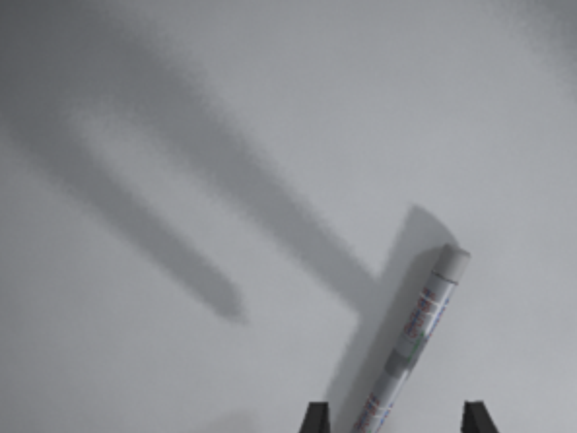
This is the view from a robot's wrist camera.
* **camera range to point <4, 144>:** 23.0 centimeters
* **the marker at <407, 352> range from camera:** 17.6 centimeters
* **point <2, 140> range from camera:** 23.0 centimeters
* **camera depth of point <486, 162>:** 17.0 centimeters
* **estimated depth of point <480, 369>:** 18.2 centimeters
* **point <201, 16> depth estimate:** 19.1 centimeters
